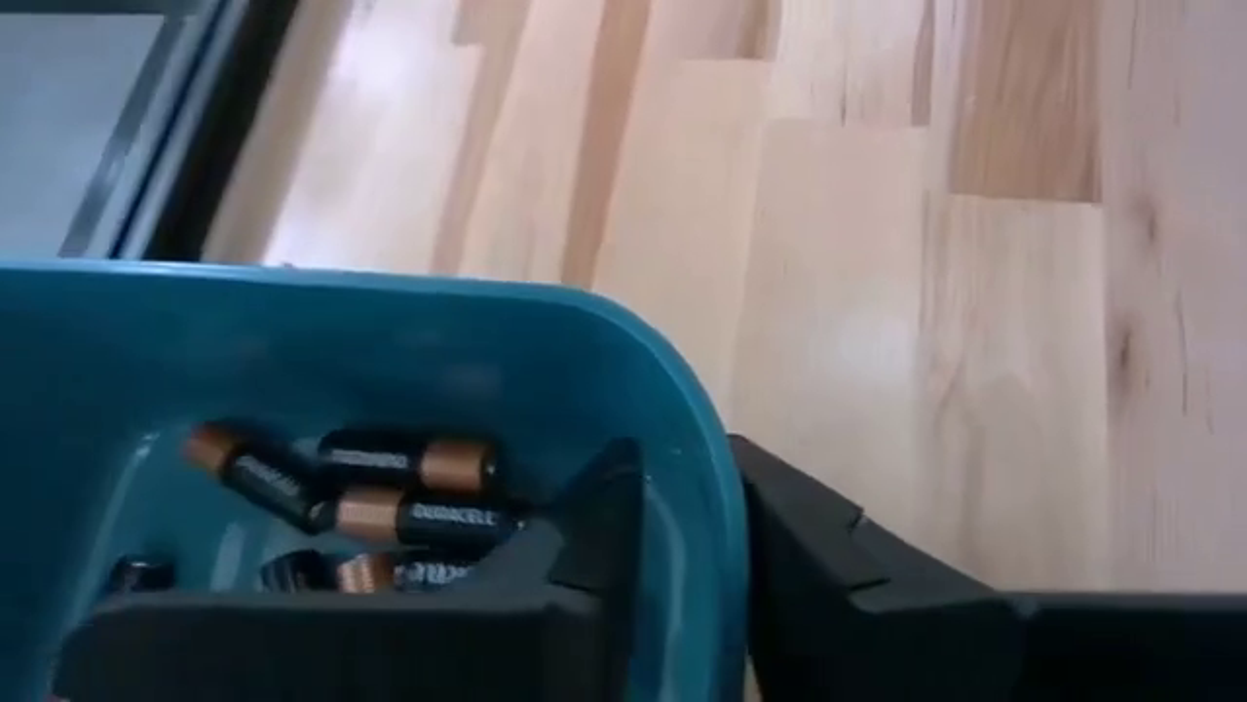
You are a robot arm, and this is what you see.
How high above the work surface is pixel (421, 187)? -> roughly 0 mm
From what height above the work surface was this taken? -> roughly 166 mm
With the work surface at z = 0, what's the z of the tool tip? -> roughly 56 mm
